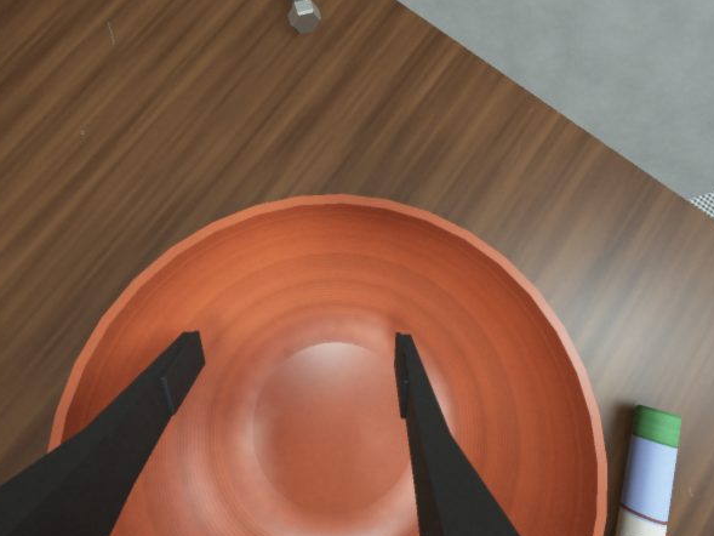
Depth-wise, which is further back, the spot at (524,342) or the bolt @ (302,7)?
The bolt @ (302,7)
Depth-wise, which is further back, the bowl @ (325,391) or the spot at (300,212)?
The bowl @ (325,391)
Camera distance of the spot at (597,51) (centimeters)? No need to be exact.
49 cm
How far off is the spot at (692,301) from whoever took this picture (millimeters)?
171 mm
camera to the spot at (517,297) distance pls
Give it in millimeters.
125 mm
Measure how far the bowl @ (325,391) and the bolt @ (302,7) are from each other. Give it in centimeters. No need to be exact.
16 cm
